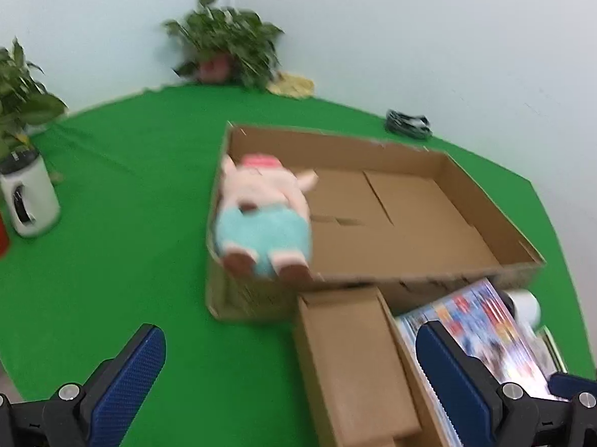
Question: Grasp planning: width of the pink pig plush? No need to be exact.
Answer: 9cm.

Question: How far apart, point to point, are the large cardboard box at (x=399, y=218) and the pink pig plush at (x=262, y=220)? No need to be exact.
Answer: 29cm.

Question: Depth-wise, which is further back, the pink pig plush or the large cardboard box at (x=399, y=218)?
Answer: The large cardboard box.

